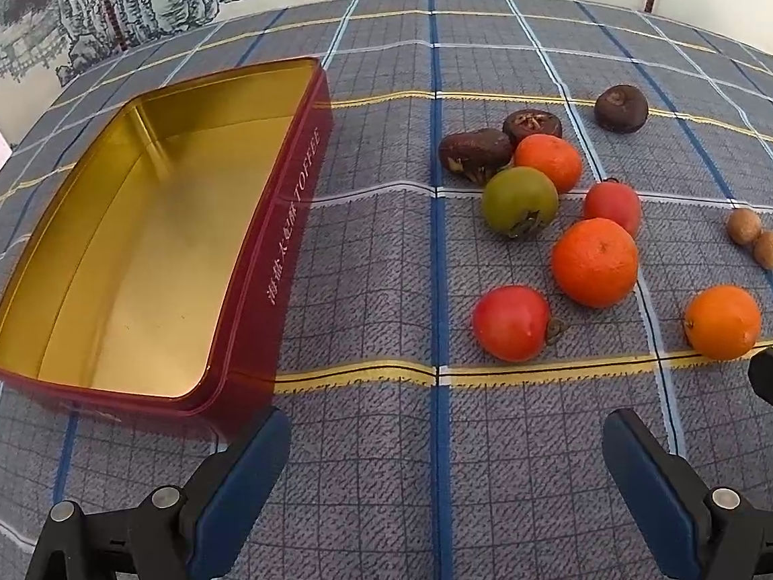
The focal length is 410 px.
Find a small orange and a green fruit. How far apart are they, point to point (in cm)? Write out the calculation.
Small orange: pixel (553, 155), depth ≈ 20.6 cm
Green fruit: pixel (519, 201), depth ≈ 18.8 cm
Gap across the image ≈ 3.8 cm
Depth gap = 20.6 − 18.8 = 1.8 cm
Total distance = √(gap across the image² + depth gap²) = √(3.8² + 1.8²) = 4.2 cm
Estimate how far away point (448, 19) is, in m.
0.393
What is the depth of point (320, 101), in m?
0.234
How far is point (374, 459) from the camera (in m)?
0.140
